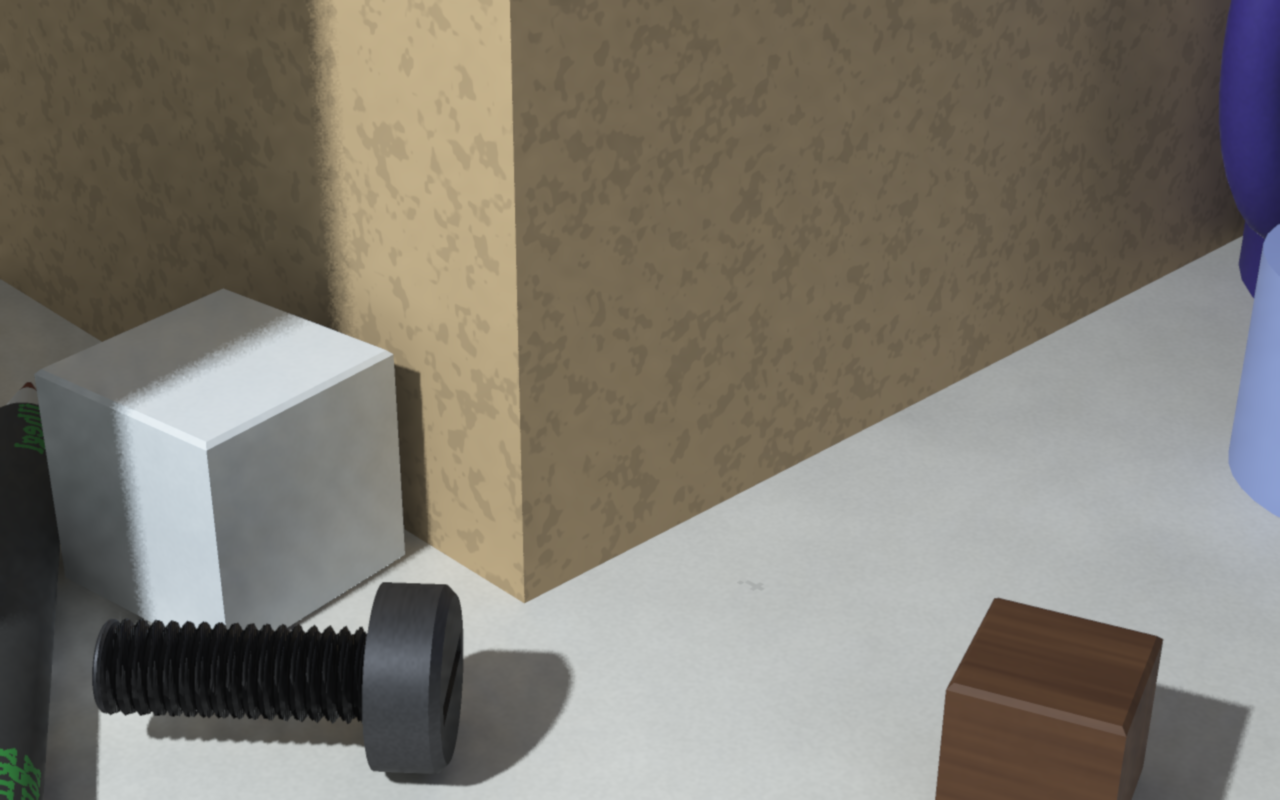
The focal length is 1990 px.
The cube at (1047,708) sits twenty-two centimetres from the camera.
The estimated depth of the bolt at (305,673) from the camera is twenty-four centimetres.
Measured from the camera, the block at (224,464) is twenty-five centimetres away.
